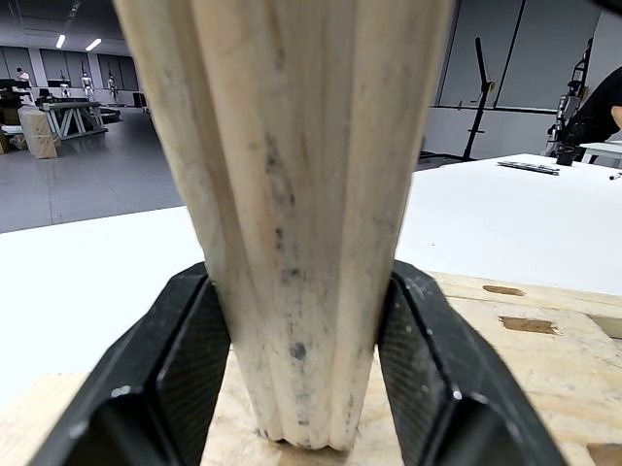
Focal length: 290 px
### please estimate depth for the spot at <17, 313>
Around 21.5 centimeters.

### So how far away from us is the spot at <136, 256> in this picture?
It's roughly 29.7 centimeters from the lens.

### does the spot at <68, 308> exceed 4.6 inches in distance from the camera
yep

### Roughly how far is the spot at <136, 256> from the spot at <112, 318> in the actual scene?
My estimate is 9.6 centimeters.

